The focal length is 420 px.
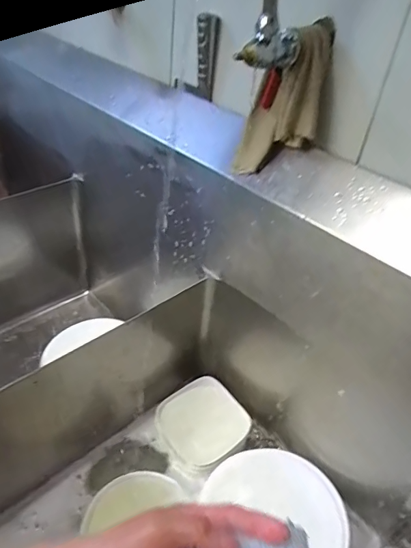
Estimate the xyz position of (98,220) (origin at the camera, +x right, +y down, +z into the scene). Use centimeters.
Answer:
(-26.2, -13.1, 104.0)

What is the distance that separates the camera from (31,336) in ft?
3.50

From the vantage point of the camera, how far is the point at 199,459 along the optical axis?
0.76 m

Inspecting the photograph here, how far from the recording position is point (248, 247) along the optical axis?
67.5cm

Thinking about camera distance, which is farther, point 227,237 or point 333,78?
point 227,237

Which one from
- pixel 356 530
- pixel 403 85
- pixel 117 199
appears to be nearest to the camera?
pixel 403 85

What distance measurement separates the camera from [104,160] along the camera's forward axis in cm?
89.9

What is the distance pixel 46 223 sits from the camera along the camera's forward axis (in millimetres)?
1079

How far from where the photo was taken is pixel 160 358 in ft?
2.60

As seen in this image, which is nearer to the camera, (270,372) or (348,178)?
(348,178)

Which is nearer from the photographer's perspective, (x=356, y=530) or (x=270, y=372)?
(x=356, y=530)

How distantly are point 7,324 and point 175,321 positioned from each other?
20.55 inches

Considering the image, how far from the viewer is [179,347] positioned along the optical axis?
805mm

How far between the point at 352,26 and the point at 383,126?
0.13 meters

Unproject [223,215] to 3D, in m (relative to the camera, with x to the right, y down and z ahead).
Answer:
(0.030, -0.095, 0.694)

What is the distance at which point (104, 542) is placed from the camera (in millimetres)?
294

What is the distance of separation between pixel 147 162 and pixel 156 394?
461 mm

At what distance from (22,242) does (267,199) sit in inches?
27.05

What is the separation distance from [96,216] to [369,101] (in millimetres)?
683

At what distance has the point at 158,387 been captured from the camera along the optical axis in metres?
0.86

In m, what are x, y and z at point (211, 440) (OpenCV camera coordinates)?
(0.011, 0.304, 0.777)

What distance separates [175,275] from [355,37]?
0.50 m

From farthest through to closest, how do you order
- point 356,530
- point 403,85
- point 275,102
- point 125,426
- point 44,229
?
point 44,229, point 125,426, point 356,530, point 275,102, point 403,85
